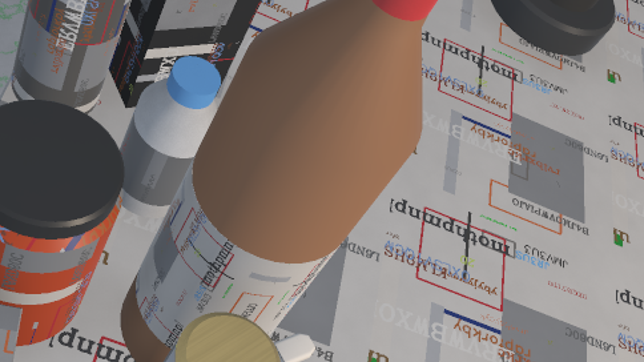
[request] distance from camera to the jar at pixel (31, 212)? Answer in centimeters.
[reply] 45.8 cm
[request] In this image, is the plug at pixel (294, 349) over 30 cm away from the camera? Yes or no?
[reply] Yes
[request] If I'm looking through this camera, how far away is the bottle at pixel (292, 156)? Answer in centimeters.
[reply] 41.3 cm
